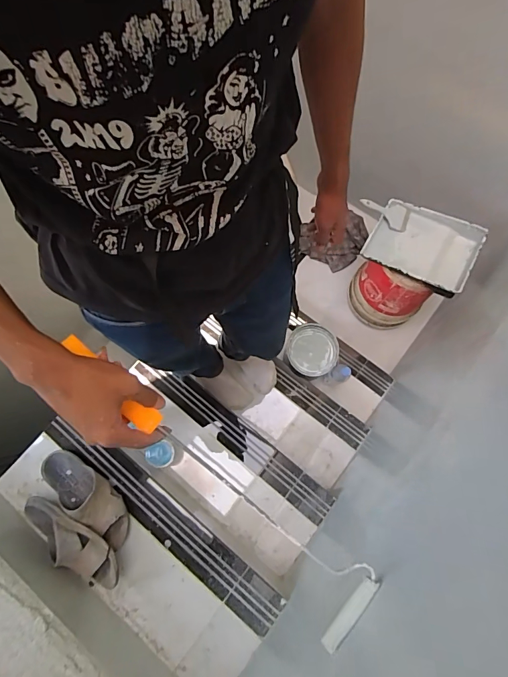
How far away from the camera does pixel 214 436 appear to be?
1226 millimetres

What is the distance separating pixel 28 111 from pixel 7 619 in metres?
0.890

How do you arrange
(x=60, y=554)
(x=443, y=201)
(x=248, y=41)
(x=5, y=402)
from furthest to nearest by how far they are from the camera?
(x=5, y=402), (x=443, y=201), (x=60, y=554), (x=248, y=41)

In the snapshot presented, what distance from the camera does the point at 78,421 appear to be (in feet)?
1.244

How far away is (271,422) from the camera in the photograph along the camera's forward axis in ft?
4.609

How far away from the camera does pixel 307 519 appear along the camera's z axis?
1.161 meters

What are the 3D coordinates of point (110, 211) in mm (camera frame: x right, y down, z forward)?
(-129, -114, 351)

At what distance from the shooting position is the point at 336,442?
1.424m

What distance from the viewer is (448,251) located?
4.912ft

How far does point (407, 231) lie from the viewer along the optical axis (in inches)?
60.11

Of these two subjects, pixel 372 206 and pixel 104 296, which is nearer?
pixel 104 296

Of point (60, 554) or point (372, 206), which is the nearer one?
point (60, 554)

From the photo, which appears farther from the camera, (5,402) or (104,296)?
(5,402)

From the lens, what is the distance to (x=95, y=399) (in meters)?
0.381

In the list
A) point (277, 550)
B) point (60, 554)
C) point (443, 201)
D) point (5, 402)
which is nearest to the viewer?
point (60, 554)

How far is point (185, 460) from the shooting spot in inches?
49.92

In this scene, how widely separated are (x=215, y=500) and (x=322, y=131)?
101.0 centimetres

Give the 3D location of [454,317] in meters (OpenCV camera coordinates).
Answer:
(0.807, -0.087, 1.623)

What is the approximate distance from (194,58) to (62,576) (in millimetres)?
1105

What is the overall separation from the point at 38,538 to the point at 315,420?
2.994 ft

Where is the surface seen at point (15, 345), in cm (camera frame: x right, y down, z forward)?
(-21.8, 0.7, 35.6)

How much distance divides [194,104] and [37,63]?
0.101m

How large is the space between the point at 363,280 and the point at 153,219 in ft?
4.800
